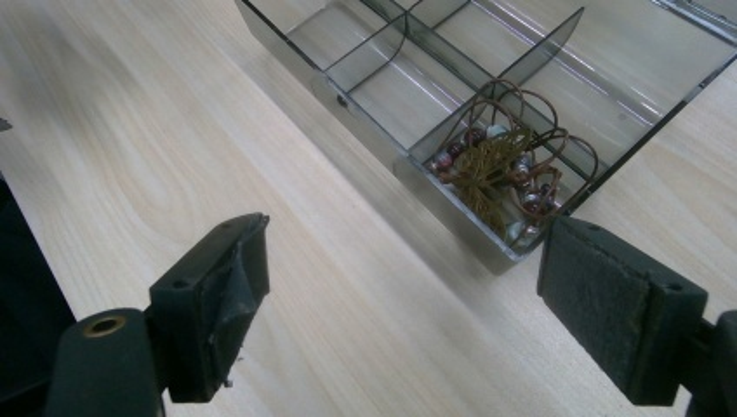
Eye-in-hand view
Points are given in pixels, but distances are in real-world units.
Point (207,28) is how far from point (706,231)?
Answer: 28.2 cm
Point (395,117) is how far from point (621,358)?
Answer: 14.9 cm
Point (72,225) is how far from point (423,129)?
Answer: 18.8 cm
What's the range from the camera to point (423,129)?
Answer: 19.1 cm
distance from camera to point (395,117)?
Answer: 19.5 cm
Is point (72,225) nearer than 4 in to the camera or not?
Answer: no
